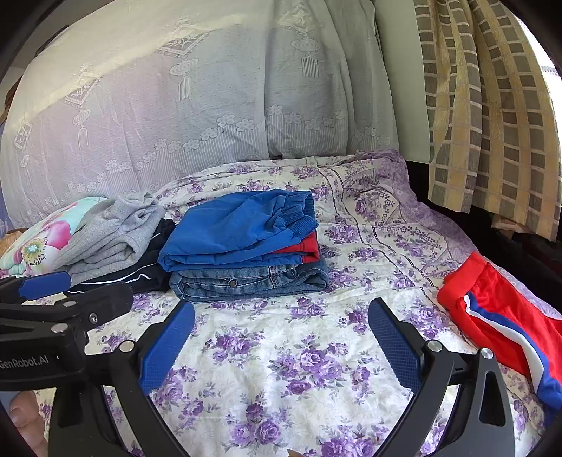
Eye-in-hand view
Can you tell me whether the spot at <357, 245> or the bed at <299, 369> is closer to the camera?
The bed at <299, 369>.

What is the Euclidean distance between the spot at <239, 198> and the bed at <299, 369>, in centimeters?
27.2 cm.

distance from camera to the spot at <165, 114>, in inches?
20.4 in.

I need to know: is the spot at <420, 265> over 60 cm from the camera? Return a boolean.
False

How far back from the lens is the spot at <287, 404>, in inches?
5.9 in.

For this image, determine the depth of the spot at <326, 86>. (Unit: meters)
0.535 m.

